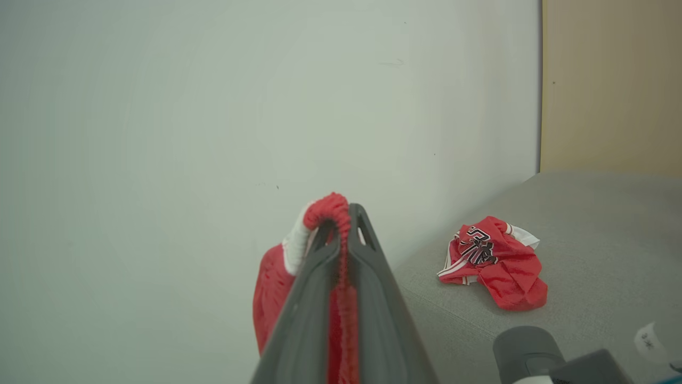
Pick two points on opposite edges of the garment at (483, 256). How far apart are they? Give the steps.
True size: about 19.4 cm
Endpoints: (450, 242), (543, 281)
Size in the image = sqrt((543 - 450)^2 + (281 - 242)^2) = 101 px
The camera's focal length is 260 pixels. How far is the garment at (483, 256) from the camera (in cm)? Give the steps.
Depth = focal length * true size / size in the image = 260 * 19.4 / 101 = 49.9 cm
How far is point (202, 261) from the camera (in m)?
0.496
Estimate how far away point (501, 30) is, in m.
0.994
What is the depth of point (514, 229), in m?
0.534
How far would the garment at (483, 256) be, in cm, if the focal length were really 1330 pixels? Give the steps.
Depth = focal length * true size / size in the image = 1330 * 19.4 / 101 = 255.5 cm
